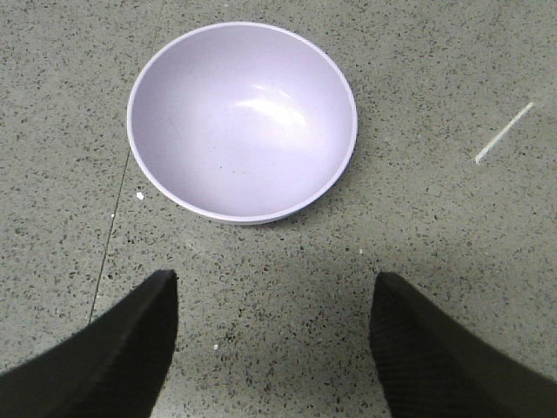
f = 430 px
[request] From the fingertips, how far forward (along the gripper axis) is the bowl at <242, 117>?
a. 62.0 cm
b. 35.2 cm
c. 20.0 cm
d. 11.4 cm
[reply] c
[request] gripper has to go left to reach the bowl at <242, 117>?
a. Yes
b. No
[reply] a
